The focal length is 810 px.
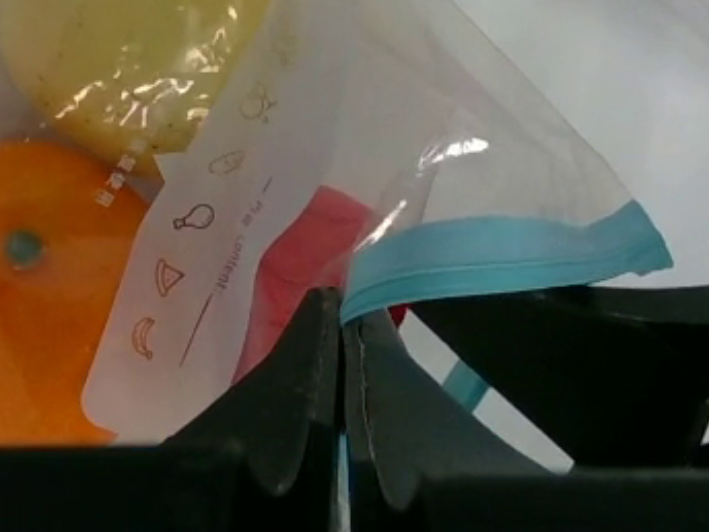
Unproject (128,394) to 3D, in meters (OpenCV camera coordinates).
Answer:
(-0.049, 0.028, 0.176)

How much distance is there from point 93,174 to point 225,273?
0.054m

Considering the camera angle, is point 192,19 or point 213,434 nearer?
point 213,434

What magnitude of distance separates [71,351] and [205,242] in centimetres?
4.8

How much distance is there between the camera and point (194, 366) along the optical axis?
6.83 inches

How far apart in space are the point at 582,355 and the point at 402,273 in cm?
9.8

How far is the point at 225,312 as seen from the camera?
0.173m

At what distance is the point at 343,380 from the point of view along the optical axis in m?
0.103

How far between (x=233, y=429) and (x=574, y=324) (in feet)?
0.488

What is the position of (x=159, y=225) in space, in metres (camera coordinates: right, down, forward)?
(-0.043, -0.009, 0.177)

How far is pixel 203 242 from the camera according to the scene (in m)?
0.175

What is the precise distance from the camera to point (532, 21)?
1.152 feet

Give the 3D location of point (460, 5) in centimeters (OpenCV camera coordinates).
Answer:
(4.3, -10.5, 31.7)

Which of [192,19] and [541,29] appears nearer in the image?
[192,19]

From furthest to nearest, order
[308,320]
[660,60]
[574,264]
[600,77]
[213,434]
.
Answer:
[660,60]
[600,77]
[574,264]
[308,320]
[213,434]

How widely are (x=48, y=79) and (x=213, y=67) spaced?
0.041 meters

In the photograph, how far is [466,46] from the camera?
32.3cm

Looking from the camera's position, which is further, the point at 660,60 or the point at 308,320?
the point at 660,60

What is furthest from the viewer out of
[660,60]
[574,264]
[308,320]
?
[660,60]

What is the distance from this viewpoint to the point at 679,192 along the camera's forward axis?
492mm

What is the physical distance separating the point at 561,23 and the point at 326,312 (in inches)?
11.22

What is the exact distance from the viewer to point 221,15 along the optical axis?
205 mm

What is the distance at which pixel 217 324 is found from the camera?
0.567 ft
